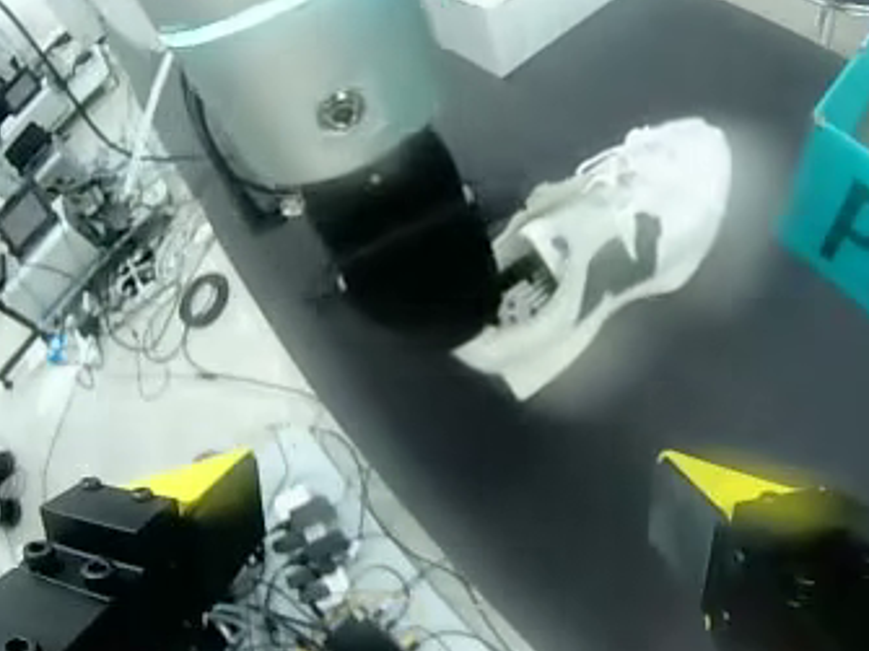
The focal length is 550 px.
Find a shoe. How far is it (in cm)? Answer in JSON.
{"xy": [613, 245], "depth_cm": 37.8}
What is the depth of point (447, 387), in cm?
46.7
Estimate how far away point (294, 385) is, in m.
1.387
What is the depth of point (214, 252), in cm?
170.6
